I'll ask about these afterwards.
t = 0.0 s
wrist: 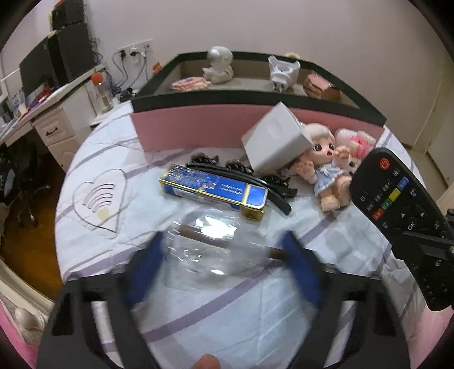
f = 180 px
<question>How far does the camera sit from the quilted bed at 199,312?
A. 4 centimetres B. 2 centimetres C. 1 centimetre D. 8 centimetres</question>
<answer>D.</answer>
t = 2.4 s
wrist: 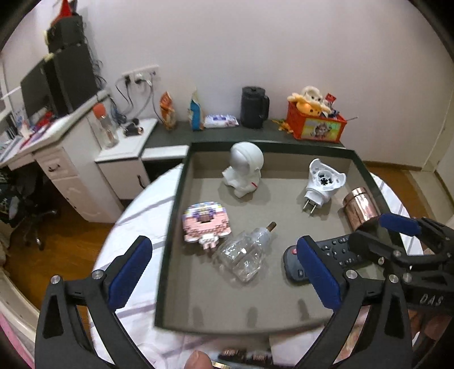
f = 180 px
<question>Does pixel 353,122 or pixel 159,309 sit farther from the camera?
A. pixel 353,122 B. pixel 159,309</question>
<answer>A.</answer>
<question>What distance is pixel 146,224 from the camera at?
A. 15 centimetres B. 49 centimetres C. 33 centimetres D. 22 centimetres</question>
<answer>D.</answer>
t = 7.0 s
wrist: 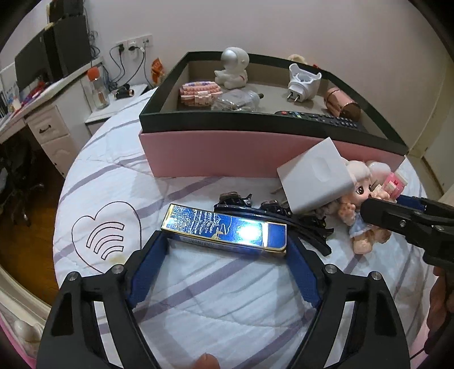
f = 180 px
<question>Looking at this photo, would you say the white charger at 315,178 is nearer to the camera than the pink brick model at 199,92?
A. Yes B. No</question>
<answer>A.</answer>
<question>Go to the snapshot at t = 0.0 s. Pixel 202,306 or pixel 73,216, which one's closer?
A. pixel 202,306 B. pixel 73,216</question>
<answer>A.</answer>
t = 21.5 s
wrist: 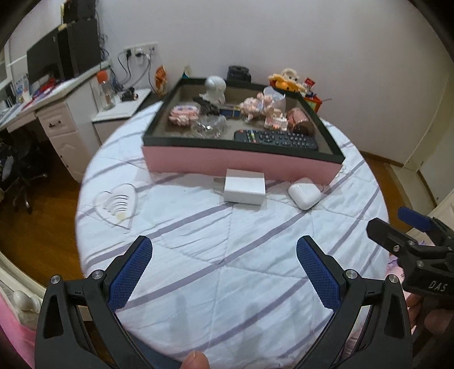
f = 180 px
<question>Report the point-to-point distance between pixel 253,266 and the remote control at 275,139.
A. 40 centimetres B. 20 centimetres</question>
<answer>B.</answer>
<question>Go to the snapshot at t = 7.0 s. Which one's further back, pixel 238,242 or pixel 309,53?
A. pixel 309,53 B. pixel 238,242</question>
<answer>A.</answer>
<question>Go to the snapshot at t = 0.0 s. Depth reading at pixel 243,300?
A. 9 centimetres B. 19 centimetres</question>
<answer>A.</answer>
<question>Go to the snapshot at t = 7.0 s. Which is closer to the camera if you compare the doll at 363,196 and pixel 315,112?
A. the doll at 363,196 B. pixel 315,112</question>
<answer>A.</answer>
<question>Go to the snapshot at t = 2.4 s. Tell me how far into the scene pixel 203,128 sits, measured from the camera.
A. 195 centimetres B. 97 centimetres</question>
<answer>B.</answer>
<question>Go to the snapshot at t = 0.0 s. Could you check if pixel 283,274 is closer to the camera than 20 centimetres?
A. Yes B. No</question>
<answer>A.</answer>
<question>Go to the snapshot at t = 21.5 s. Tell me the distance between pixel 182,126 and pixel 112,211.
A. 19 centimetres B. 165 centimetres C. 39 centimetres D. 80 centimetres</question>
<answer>A.</answer>
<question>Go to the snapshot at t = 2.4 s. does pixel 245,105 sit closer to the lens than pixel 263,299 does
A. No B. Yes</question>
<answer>A.</answer>
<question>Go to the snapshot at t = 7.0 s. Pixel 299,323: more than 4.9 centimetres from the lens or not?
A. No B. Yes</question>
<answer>B.</answer>
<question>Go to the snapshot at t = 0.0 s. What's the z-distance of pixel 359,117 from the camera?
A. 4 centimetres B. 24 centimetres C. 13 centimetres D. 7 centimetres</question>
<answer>C.</answer>
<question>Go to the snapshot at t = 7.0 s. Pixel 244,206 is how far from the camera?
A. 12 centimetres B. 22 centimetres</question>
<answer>A.</answer>
